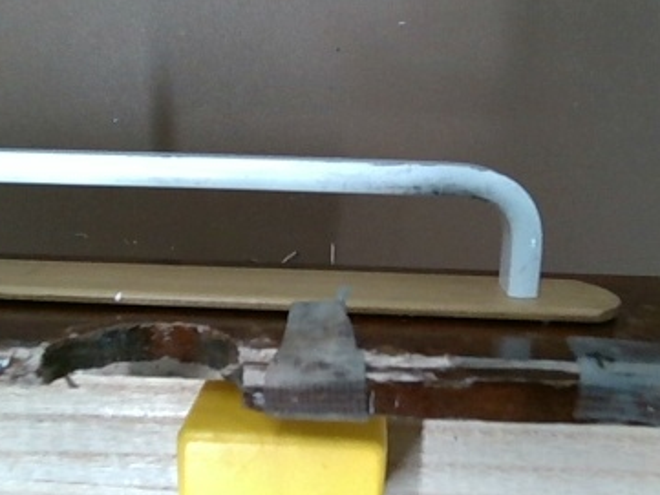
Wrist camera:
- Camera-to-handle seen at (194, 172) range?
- Around 161 mm.
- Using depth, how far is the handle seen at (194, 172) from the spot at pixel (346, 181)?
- Around 34 mm.
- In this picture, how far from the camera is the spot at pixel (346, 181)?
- Around 159 mm.
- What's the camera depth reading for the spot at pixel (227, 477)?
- Around 161 mm.
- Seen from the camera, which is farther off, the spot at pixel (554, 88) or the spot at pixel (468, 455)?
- The spot at pixel (554, 88).
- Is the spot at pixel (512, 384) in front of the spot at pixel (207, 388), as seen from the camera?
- Yes.
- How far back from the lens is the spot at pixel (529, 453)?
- Around 201 mm.
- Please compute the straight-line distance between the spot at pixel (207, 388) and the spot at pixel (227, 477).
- Around 24 mm.
